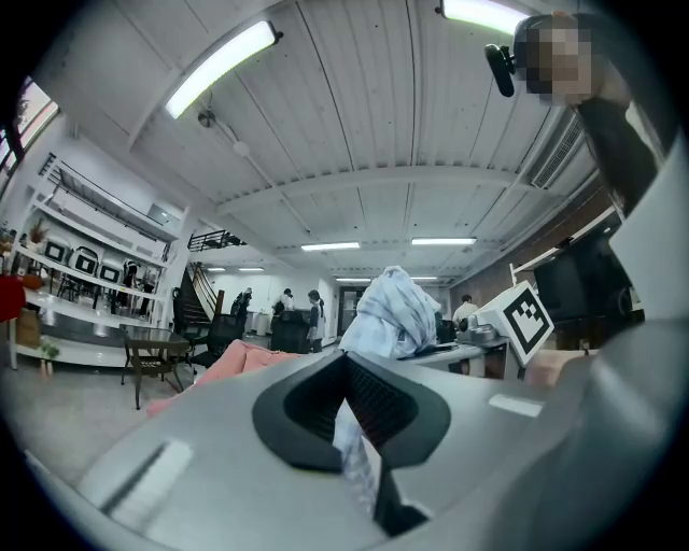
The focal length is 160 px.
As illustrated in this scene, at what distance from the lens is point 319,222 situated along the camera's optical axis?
3210 mm

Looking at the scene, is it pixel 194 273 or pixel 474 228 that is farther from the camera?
pixel 194 273

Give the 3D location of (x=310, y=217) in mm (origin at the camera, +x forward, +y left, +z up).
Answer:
(3081, 668, 1126)

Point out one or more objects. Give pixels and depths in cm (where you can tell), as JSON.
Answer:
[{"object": "pink seat", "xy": [231, 365], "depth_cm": 81.2}, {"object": "cloth", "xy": [355, 452]}]

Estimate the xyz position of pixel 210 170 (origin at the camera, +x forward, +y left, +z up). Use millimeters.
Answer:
(1789, 2031, 1584)

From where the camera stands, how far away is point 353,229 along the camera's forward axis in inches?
134.12

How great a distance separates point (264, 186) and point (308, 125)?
127.6cm

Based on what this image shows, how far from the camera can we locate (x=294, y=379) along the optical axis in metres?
0.070

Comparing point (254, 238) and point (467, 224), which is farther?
point (254, 238)

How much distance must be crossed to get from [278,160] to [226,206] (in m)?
1.514

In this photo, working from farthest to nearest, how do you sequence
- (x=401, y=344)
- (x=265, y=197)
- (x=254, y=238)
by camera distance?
(x=254, y=238), (x=265, y=197), (x=401, y=344)

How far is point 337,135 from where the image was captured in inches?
58.12

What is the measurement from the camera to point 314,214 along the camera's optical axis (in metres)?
2.974

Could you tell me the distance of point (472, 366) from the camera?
0.406ft

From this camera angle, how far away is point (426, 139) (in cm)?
138.2

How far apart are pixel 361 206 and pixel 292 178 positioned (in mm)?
1206

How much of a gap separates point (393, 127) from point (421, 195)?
118.9 cm

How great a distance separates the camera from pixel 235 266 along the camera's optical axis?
5308 millimetres
